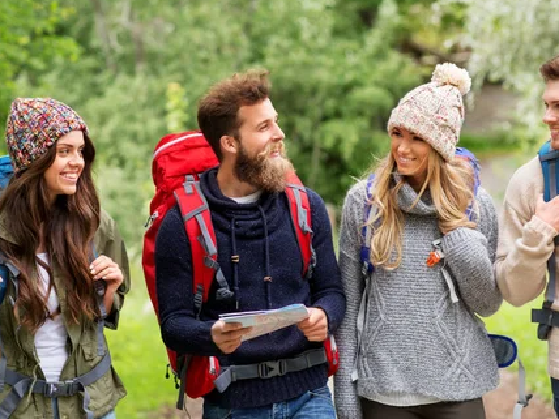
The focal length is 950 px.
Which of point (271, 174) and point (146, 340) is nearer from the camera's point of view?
point (271, 174)

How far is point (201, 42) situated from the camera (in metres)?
20.2

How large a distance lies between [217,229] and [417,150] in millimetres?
834

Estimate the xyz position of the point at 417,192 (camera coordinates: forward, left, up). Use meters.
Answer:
(3.76, -0.54, 0.07)

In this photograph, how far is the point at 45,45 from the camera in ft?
32.9

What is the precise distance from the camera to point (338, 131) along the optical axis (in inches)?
888

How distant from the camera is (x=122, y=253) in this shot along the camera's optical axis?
392 centimetres

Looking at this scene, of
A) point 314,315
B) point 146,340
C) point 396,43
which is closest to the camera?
point 314,315

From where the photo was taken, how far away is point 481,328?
379cm

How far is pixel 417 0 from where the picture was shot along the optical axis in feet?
91.3

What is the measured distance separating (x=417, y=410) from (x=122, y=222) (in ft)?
44.5

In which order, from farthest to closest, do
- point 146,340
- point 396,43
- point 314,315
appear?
point 396,43 > point 146,340 > point 314,315

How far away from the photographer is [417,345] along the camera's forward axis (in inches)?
145

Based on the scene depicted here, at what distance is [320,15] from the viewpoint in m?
22.6

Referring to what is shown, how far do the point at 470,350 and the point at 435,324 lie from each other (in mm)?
177

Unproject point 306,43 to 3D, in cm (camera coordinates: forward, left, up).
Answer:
(2223, -63, 388)

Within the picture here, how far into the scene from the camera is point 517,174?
379 centimetres

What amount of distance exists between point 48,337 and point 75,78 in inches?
704

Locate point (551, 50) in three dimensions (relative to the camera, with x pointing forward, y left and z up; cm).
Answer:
(1306, -373, 218)

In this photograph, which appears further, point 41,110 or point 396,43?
point 396,43

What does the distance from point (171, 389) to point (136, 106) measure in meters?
11.2

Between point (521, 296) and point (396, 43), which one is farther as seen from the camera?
point (396, 43)

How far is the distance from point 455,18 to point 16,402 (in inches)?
1024
